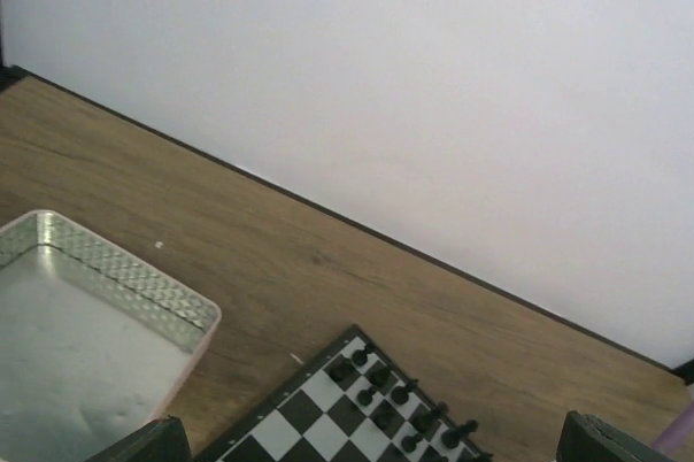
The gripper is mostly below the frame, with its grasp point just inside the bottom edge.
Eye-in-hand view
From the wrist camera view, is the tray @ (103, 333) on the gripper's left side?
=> Yep.
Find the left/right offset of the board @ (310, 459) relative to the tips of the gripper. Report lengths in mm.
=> The lateral shift required before the jaws line up with the board @ (310, 459) is 53 millimetres to the left.
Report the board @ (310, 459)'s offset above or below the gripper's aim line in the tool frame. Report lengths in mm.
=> For the arm to point straight at the board @ (310, 459), its up/down shift in the end effector's frame is 225 millimetres down.
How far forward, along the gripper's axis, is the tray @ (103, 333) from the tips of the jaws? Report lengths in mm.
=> Depth-wise, along the approach, the tray @ (103, 333) lies in front of the fingers by 247 millimetres.
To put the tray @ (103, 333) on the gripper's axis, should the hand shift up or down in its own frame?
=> In the end effector's frame, the vertical direction toward the tray @ (103, 333) is down.
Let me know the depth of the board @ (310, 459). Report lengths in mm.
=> The board @ (310, 459) lies at roughly 379 millimetres from the camera.
